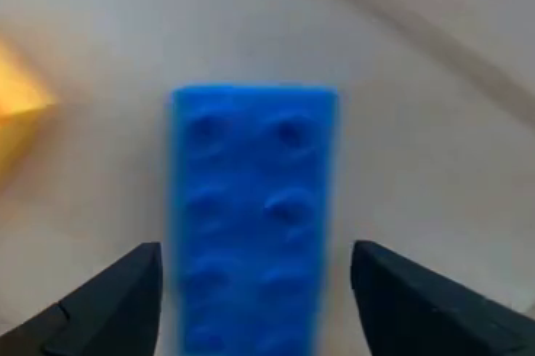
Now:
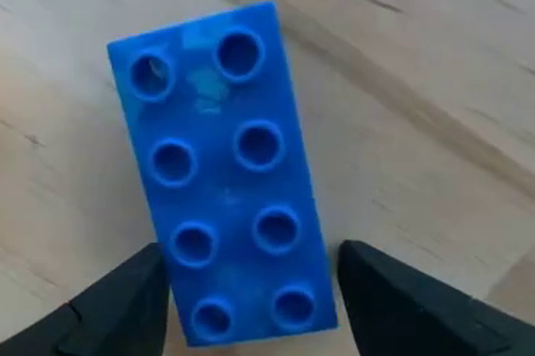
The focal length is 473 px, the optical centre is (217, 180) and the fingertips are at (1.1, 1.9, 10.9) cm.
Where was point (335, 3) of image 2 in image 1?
out of view
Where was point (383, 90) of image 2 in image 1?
[463, 67]
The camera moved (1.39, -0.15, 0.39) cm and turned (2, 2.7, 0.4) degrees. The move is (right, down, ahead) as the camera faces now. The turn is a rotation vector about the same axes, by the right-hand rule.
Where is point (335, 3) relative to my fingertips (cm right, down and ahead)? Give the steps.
Same point in image 1: out of view, so can't triangulate
Depth by eye ≈ 9.6 cm
Right of the camera = (x − centre x) × depth / focal length = (335 − 217) × 9.6 / 473 = 2.4 cm
Down from the camera = (y − centre y) × depth / focal length = (3 − 180) × 9.6 / 473 = -3.6 cm
From the fingertips = (right, down, depth) − fingertips = (2.4, -3.6, 9.6) − (1.1, 1.9, 10.9) = (1.3, -5.5, -1.3) cm
Between the fingers? no
